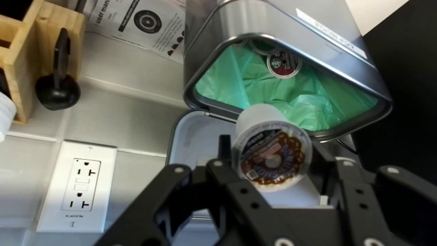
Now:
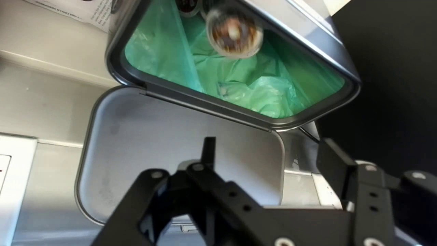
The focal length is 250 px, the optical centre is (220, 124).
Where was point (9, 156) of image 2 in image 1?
[99, 162]
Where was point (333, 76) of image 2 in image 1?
[367, 95]
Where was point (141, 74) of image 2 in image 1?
[206, 100]
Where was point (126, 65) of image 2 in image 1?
[196, 94]
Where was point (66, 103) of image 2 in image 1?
[135, 118]
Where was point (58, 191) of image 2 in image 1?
[133, 190]
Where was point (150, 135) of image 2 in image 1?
[212, 147]
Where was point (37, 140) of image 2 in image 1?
[117, 149]
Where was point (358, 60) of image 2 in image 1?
[393, 76]
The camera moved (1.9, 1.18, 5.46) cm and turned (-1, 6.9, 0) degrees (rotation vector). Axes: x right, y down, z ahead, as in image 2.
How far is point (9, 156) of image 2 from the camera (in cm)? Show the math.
In image 1: (99, 162)
Lens distortion: small
Corrected for the turn = (99, 162) rotated by (1, -6.9, 0) degrees = (60, 160)
Parallax in x = 60 - 9 = 51 px
Pixels from centre = 60 - 220 = -160 px
Depth = (focal length × move right - pixels from centre × move ahead) / parallax = (250 × 1.9 - (-160) × 5.46) / 51 = (475 - (-873.6)) / 51 = 1348.6 / 51 = 26.4 cm
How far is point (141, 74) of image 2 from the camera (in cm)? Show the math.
In image 1: (206, 100)
Lens distortion: small
Corrected for the turn = (206, 100) rotated by (1, -6.9, 0) degrees = (175, 95)
Parallax in x = 175 - 141 = 34 px
Pixels from centre = 175 - 220 = -45 px
Depth = (focal length × move right - pixels from centre × move ahead) / parallax = (250 × 1.9 - (-45) × 5.46) / 34 = (475 - (-245.7)) / 34 = 720.7 / 34 = 21.2 cm
